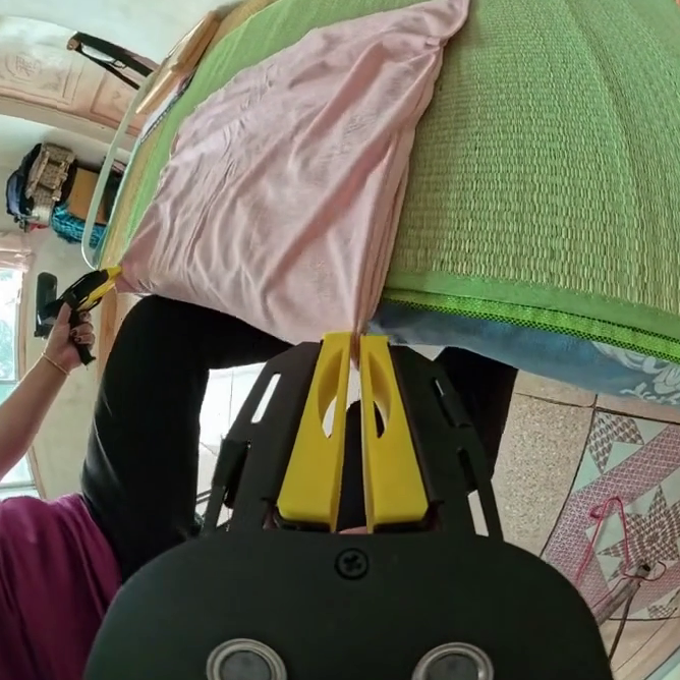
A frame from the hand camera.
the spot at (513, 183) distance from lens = 7.5 inches
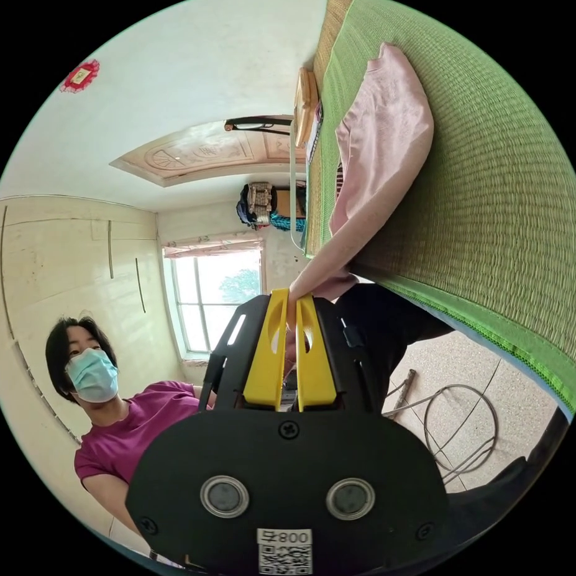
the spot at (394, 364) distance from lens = 15.4 inches
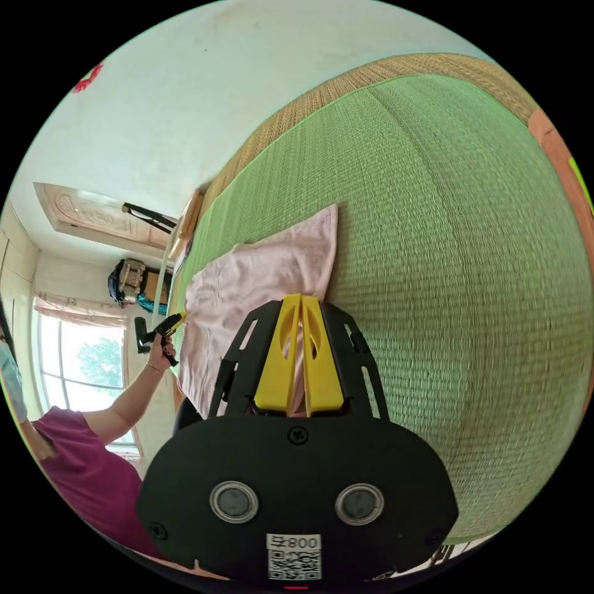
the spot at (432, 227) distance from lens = 5.7 inches
